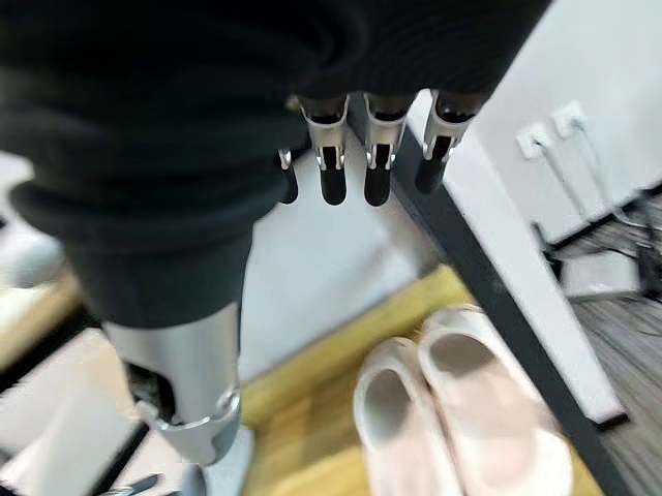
Q: Checking: how far is the point at (611, 257) from my camera right now? Tell me briefly.
A: It's about 815mm away.
Q: For this photo, is the point at (190, 349) or the point at (445, 321) closer to the camera? Tell me briefly.
A: The point at (190, 349) is closest.
Q: From the camera, how far is the point at (85, 284)? Tell me briefly.
A: It's roughly 63mm from the lens.
Q: Check whether the distance from the camera to the point at (591, 328) is below 300mm.
A: No
